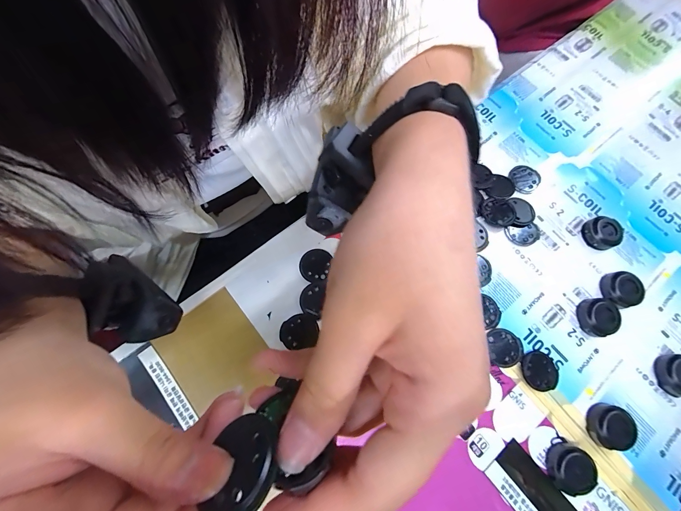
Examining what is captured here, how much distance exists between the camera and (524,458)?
22.6 centimetres

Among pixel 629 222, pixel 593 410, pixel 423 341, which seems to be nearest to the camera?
pixel 423 341

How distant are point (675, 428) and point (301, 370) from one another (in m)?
0.309

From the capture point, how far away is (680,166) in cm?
31.7

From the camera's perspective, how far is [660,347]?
0.257 metres

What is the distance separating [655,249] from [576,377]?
152mm

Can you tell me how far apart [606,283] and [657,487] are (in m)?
0.150

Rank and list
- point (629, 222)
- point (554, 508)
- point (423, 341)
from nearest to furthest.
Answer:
point (423, 341) < point (554, 508) < point (629, 222)

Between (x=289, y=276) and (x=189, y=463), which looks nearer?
(x=189, y=463)

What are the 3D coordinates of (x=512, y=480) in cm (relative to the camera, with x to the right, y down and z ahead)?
(12.2, 16.1, 22.1)

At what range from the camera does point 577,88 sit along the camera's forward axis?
0.343m

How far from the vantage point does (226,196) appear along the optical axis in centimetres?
28.6

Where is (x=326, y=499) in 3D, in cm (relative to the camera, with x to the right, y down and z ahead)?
(-0.4, 6.9, 8.7)

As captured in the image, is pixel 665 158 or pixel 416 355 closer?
pixel 416 355

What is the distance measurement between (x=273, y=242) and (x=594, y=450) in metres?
0.292

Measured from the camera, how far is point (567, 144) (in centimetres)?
32.4

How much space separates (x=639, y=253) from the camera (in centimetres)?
28.4

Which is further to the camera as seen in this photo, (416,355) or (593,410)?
(593,410)

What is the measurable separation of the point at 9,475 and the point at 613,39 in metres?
0.599

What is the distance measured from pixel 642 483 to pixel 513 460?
0.311 feet

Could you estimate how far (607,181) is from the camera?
1.014 feet

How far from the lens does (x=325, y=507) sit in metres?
0.086

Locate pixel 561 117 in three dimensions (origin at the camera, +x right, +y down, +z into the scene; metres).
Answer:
(0.235, -0.148, 0.331)
